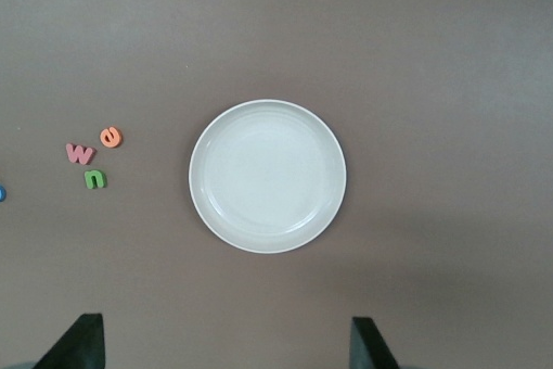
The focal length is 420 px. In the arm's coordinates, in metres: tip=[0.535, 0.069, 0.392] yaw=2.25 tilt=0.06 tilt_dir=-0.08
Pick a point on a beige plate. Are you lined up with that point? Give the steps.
Beige plate: pixel (269, 177)
Going straight down, the gripper lands at: (259, 171)
Error right in the picture: about 0.012 m
Error up in the picture: about -0.009 m
Picture right, in the arm's axes = (cos(yaw), sin(yaw)) = (cos(2.25), sin(2.25)) = (-0.628, 0.778)
Picture up, in the arm's axes = (-sin(yaw), cos(yaw)) = (-0.778, -0.628)
Move = error right * picture right + error up * picture up = 0.012 * (-0.628, 0.778) + (-0.009) * (-0.778, -0.628) = (-0.001, 0.015) m
Goal = tip + move = (0.535, 0.069) + (-0.001, 0.015) = (0.534, 0.084) m
Distance to move = sqrt((-0.001)^2 + 0.015^2) = 0.015 m
Lined up (within 0.02 m)? 0.015 < 0.02, so yes
